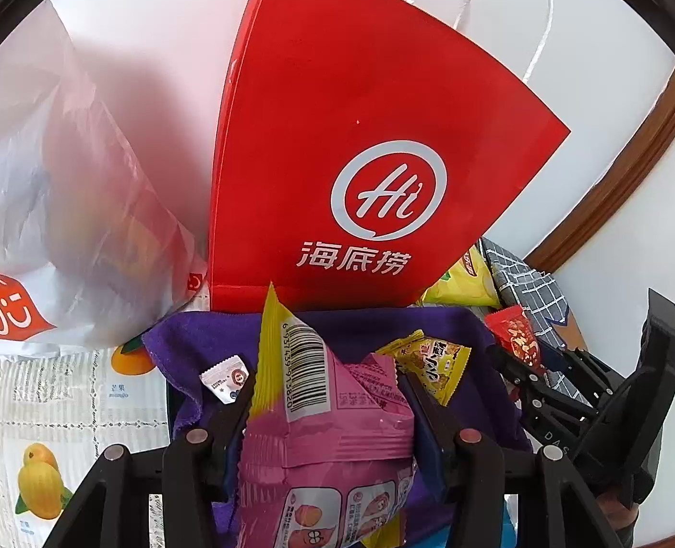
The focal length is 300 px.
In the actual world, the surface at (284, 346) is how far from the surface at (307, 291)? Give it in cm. Approximately 15.5 cm.
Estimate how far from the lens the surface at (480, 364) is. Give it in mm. Approximately 303 mm.
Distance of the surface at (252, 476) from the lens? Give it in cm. Approximately 6.8 cm.
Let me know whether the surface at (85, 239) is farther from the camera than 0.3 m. No.
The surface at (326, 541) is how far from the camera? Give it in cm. Approximately 6.0 cm.
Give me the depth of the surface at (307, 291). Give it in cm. Approximately 25.3 cm.
